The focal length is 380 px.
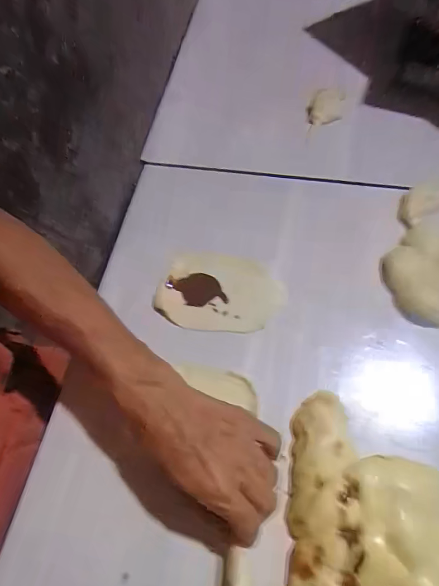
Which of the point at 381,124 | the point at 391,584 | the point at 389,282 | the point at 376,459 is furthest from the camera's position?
the point at 381,124

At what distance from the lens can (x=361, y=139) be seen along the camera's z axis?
0.645 m

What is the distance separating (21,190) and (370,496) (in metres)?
0.572

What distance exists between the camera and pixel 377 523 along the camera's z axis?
0.992 feet

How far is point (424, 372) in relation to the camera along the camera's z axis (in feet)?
1.311

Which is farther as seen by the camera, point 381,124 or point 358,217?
point 381,124

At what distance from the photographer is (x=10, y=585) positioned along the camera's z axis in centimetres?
31.7

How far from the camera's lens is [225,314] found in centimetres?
42.7

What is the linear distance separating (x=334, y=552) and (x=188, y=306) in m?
0.267

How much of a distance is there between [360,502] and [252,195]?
404 mm

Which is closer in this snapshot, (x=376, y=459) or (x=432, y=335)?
(x=376, y=459)

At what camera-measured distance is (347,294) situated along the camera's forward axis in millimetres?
430

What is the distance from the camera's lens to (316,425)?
1.126 feet

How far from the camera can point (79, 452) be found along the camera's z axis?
0.360m

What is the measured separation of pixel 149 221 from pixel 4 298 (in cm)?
35.5

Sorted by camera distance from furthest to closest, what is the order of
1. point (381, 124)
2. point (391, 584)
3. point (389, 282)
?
1. point (381, 124)
2. point (389, 282)
3. point (391, 584)

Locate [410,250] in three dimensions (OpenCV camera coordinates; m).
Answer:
(0.222, -0.049, 0.435)

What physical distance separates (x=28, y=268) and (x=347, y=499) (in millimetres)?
325

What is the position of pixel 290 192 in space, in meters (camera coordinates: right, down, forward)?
(0.101, -0.144, 0.538)

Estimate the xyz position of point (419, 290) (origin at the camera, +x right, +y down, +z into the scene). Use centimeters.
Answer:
(22.3, -0.3, 41.9)

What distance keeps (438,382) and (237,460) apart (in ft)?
0.838

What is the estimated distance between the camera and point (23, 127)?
1.568 feet

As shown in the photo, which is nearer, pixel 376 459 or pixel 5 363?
pixel 376 459
